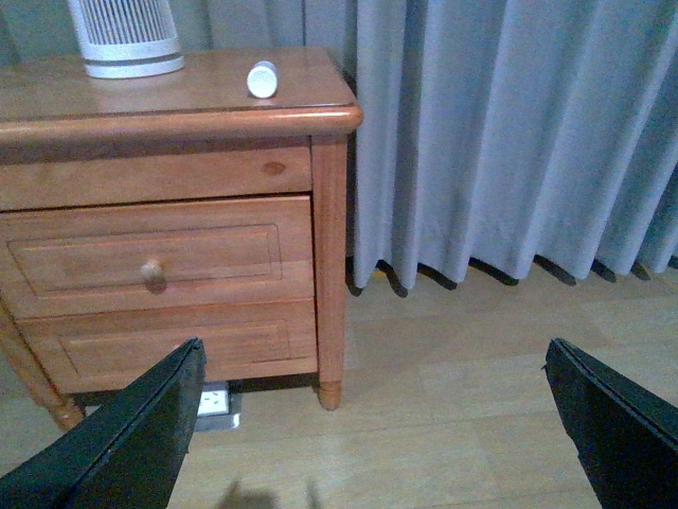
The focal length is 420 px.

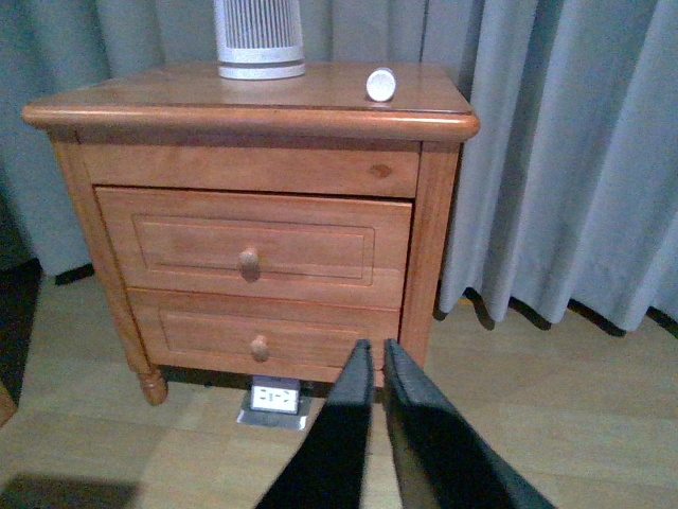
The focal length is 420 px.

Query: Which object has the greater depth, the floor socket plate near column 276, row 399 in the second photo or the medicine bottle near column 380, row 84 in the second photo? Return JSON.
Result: {"result": "floor socket plate"}
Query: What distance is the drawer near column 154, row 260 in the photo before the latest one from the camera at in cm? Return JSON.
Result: {"result_cm": 50.6}
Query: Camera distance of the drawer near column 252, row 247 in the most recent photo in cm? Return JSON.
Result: {"result_cm": 53.2}
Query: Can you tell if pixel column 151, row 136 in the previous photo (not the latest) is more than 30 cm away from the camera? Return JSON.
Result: {"result": true}
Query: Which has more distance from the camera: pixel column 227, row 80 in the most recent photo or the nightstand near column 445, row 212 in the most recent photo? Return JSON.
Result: {"result": "pixel column 227, row 80 in the most recent photo"}
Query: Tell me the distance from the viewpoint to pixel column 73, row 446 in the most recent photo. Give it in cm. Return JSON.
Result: {"result_cm": 67.2}
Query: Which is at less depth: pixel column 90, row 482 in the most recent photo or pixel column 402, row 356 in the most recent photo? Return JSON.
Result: {"result": "pixel column 402, row 356 in the most recent photo"}
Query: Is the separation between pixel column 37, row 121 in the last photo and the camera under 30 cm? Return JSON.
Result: {"result": false}
